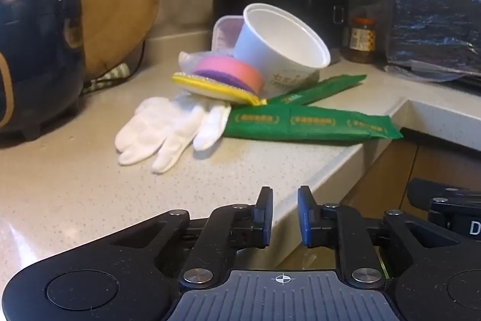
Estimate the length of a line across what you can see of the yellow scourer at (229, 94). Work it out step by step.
Real size ≈ 10.7 cm
Endpoints: (171, 77), (262, 104)
Size in the image = √((262 − 171)² + (104 − 77)²) = 95 px
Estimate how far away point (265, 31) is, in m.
0.437
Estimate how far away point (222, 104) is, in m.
0.303
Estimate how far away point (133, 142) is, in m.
0.250
